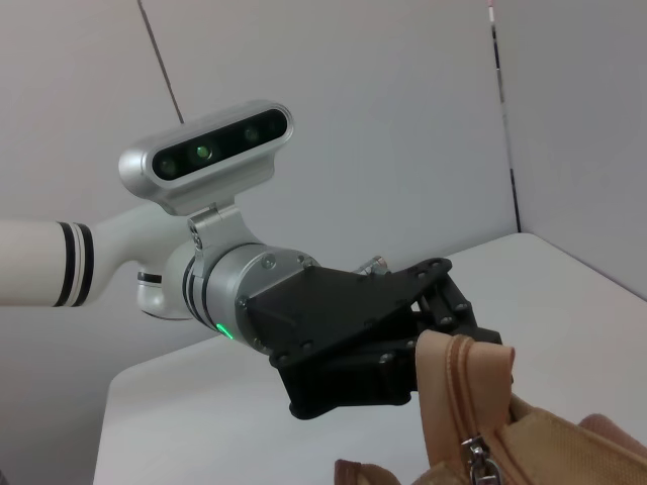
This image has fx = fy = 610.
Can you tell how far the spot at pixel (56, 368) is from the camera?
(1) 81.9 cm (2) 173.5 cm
(1)
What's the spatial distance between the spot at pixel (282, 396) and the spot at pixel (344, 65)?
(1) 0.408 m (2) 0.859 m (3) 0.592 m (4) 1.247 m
(1)
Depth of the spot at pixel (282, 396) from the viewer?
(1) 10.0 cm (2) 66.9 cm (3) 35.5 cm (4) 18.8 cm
(2)
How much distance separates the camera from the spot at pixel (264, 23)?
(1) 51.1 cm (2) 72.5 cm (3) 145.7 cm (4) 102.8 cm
(2)
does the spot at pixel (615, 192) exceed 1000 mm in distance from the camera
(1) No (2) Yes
(1)
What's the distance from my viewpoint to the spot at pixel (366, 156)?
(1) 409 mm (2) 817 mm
(2)
